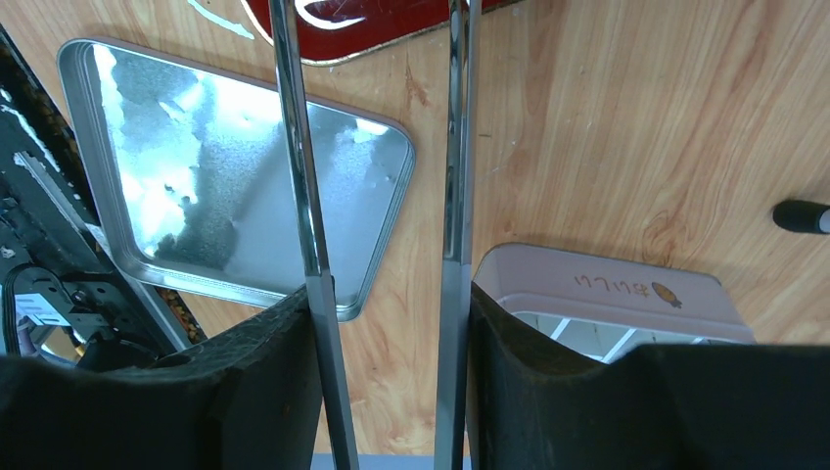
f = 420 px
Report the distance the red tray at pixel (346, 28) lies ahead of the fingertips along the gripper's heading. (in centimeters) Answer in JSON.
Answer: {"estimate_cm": 11.4}
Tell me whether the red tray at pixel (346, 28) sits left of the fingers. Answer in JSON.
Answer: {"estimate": true}
